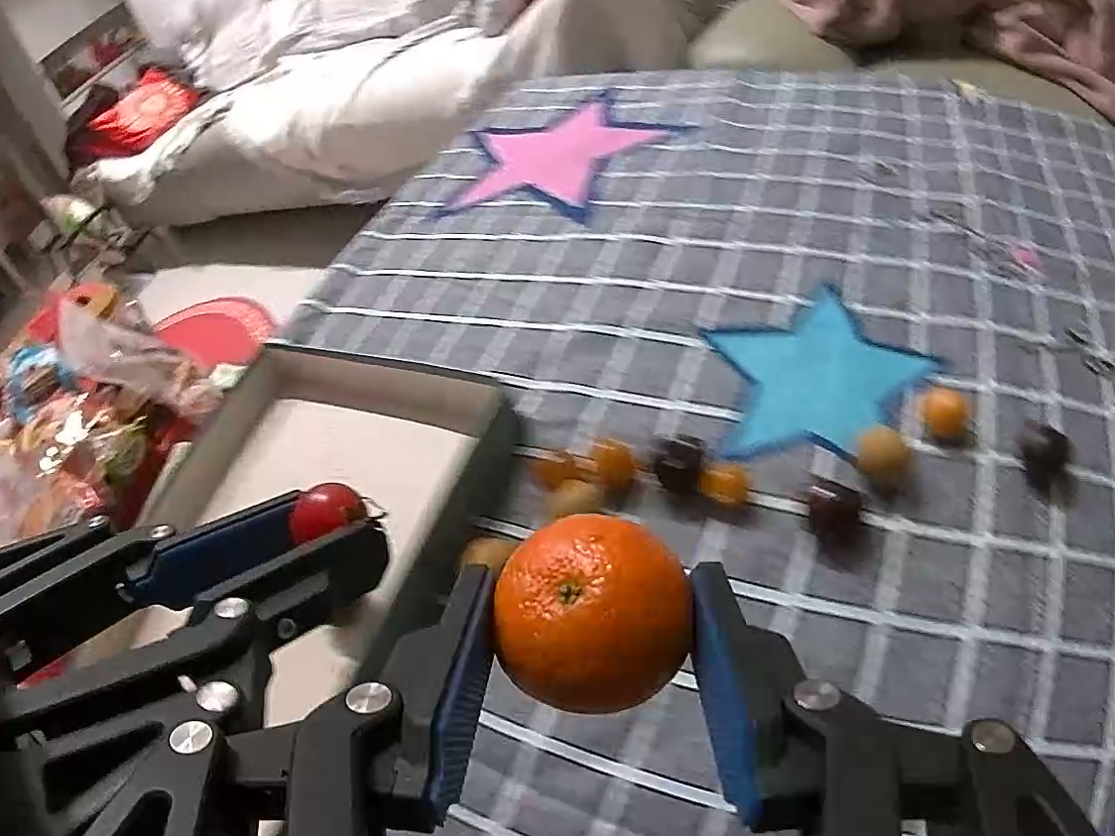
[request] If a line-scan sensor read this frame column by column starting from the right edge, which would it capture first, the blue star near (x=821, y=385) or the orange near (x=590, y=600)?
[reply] The blue star
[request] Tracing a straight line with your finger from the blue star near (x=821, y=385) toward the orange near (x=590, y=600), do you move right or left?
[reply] Left
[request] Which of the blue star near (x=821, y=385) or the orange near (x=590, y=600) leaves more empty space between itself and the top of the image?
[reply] The orange
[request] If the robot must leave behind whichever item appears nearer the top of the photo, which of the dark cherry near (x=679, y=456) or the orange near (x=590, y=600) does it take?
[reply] The orange
